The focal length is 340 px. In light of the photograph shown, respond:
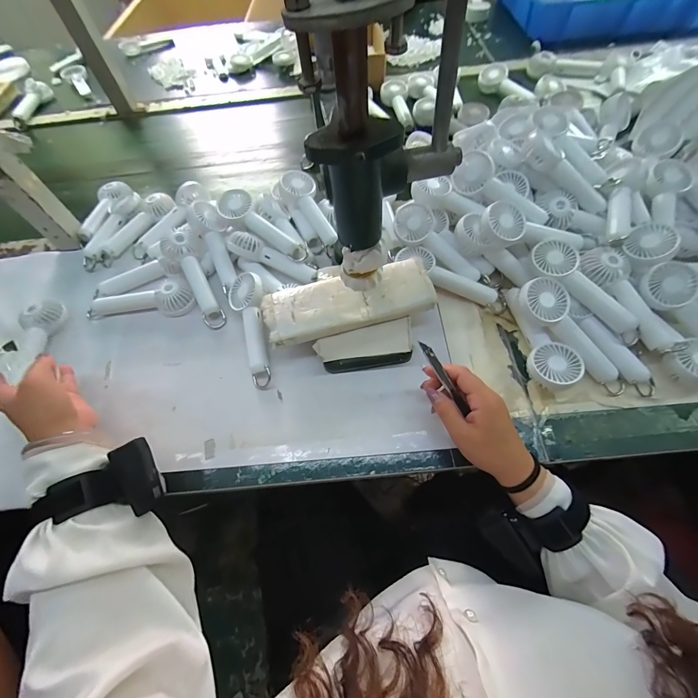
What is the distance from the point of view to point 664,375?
414 millimetres

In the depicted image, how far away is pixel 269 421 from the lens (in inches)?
16.63

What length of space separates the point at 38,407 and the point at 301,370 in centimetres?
27.0

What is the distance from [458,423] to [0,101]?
1.270m

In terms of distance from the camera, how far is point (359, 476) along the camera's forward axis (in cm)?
38.6

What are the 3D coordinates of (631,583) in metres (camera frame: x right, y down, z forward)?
(0.239, 0.199, 0.288)

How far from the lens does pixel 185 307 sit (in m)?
0.501

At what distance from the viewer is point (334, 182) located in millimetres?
280

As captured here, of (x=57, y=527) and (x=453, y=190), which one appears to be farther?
(x=453, y=190)

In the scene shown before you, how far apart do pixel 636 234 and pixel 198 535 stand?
117.5cm

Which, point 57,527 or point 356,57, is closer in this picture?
point 356,57

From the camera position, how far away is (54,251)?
578 millimetres

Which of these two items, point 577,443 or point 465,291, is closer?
point 577,443

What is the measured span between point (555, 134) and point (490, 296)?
263 mm

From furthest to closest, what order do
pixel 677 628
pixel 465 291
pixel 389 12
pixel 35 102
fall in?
1. pixel 35 102
2. pixel 465 291
3. pixel 677 628
4. pixel 389 12

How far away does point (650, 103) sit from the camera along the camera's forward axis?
64.1cm

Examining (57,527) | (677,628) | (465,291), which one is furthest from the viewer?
(465,291)

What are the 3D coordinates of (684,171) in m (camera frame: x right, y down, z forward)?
(0.475, -0.251, 0.482)

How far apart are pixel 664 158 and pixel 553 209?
0.215 m

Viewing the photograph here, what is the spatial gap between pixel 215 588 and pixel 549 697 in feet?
3.308

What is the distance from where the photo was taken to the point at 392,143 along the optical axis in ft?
0.831

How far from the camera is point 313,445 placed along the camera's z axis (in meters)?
0.407

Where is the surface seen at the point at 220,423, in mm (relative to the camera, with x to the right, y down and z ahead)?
(-160, 93, 426)
